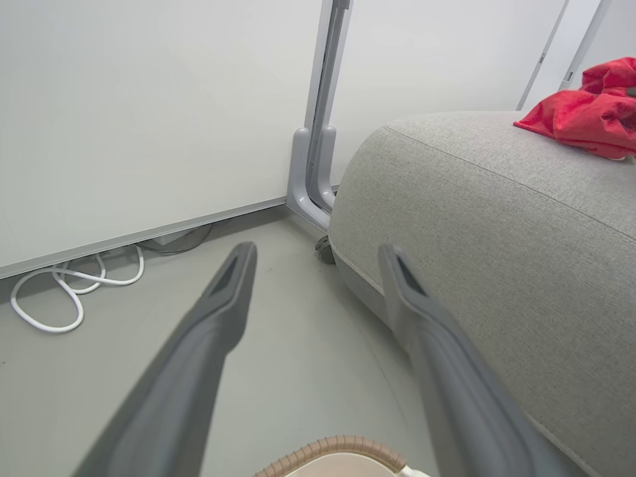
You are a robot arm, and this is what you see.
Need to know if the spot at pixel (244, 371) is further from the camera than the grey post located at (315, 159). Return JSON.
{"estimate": false}
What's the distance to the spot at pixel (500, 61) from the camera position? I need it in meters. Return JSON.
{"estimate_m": 0.975}
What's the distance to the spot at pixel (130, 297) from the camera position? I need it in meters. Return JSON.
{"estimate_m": 0.549}
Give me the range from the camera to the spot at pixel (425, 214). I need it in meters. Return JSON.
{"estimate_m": 0.386}
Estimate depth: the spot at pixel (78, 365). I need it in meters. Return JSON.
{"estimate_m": 0.443}
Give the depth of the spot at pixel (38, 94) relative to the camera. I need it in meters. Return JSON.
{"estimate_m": 0.382}
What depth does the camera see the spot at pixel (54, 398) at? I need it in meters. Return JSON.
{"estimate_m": 0.404}
